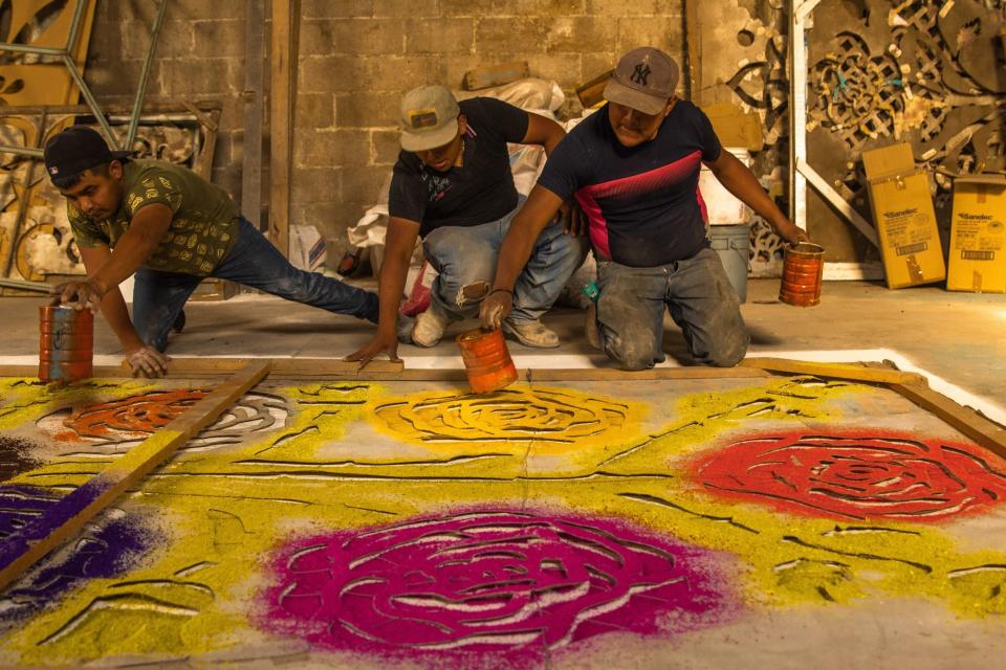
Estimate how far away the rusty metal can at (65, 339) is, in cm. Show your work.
Opposite edges: (65, 304), (65, 383)
Actual size ≈ 25.2 cm
Size in pixels = 383 − 304 = 79 px
Focal length ≈ 1010 px
Depth = focal length × actual size ÷ size in pixels = 1010 × 25.2 ÷ 79 = 322.2 cm
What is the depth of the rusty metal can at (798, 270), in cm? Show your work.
Opposite edges: (805, 241), (799, 306)
Actual size ≈ 22.2 cm
Size in pixels = √((805 − 799)² + (306 − 241)²) = 65 px
Depth = focal length × actual size ÷ size in pixels = 1010 × 22.2 ÷ 65 = 345.0 cm
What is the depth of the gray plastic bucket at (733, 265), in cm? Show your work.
Opposite edges: (741, 224), (741, 303)
Actual size ≈ 38.9 cm
Size in pixels = 303 − 224 = 79 px
Depth = focal length × actual size ÷ size in pixels = 1010 × 38.9 ÷ 79 = 497.3 cm
